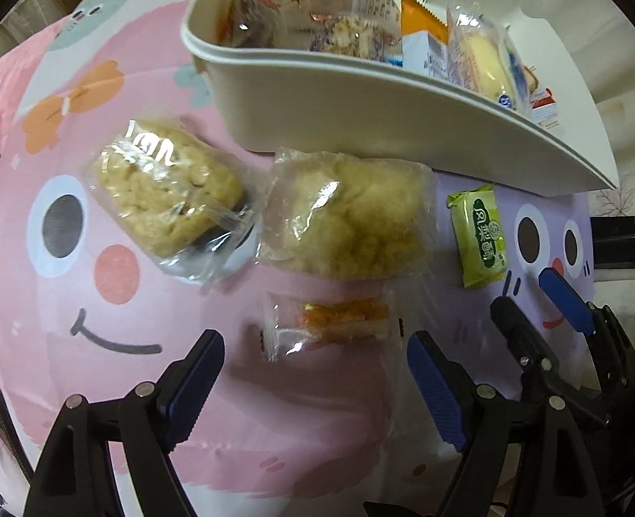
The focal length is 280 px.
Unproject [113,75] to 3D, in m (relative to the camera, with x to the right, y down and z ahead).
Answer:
(-0.150, -0.137, 0.126)

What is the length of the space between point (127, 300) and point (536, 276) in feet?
1.017

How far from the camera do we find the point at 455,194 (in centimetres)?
16.1

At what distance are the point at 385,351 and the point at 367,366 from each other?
14mm

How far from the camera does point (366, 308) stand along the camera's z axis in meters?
0.142

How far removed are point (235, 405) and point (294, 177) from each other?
126mm

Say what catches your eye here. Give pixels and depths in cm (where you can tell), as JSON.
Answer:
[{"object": "clear wrapper", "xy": [332, 324]}, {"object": "green packet", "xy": [480, 236], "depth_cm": 15.3}, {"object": "white bin", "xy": [359, 107], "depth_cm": 9.1}]

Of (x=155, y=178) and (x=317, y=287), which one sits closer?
(x=155, y=178)

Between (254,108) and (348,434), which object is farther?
(348,434)

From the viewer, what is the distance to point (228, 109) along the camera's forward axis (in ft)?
0.313

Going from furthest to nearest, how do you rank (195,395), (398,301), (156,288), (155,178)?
1. (398,301)
2. (156,288)
3. (155,178)
4. (195,395)

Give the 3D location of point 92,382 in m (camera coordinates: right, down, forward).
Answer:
(-0.141, 0.078, 0.116)

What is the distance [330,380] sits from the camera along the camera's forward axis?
0.147 metres

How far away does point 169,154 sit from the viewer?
10.4cm

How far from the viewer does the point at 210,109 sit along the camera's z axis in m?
0.141

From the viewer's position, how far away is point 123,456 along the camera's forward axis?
115 mm

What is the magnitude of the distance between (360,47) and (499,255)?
0.159m

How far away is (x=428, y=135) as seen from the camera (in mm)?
111
